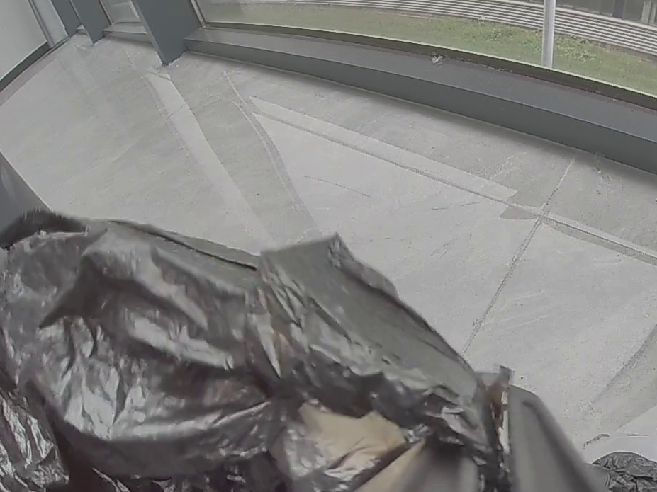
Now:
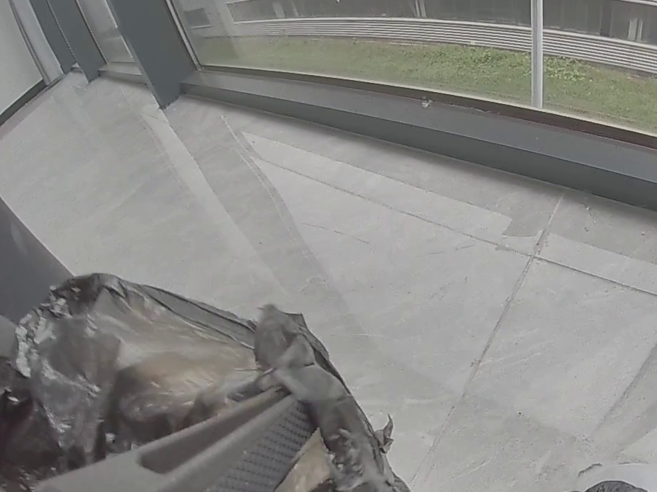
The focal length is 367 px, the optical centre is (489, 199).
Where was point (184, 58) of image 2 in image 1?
[189, 15]
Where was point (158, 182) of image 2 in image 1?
[157, 136]
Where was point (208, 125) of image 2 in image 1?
[211, 80]
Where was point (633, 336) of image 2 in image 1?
[645, 303]
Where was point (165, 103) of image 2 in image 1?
[168, 60]
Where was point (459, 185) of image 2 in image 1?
[467, 143]
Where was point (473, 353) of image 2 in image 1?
[475, 313]
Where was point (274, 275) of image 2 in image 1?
[270, 226]
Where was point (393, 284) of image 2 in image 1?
[394, 239]
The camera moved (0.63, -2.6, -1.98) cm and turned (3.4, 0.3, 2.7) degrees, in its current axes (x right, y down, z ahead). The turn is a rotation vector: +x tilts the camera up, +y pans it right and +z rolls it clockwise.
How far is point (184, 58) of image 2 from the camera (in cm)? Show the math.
In image 1: (189, 15)
Lens distortion: too large to triangulate
Estimated depth ≈ 85.6 cm
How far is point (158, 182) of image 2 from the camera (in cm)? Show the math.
In image 1: (157, 136)
Lens distortion: too large to triangulate
Estimated depth ≈ 59.6 cm
